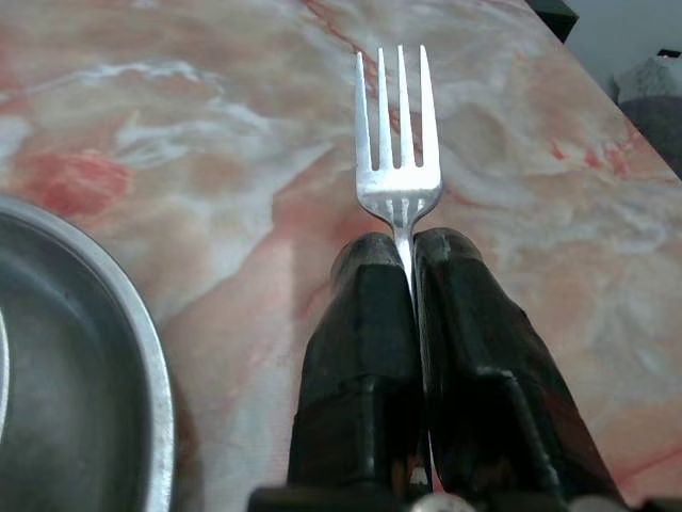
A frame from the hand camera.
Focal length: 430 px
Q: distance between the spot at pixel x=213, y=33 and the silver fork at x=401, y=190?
Somewhere around 25.4 centimeters.
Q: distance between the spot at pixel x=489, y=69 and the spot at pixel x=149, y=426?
Somewhere around 33.7 centimeters.
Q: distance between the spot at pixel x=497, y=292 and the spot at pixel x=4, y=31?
Somewhere around 32.8 centimeters.
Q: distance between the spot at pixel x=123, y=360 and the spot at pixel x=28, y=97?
Somewhere around 18.4 centimeters.
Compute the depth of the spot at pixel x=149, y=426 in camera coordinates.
Looks like 10.5 centimeters.
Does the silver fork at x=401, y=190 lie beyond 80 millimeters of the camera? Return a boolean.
true
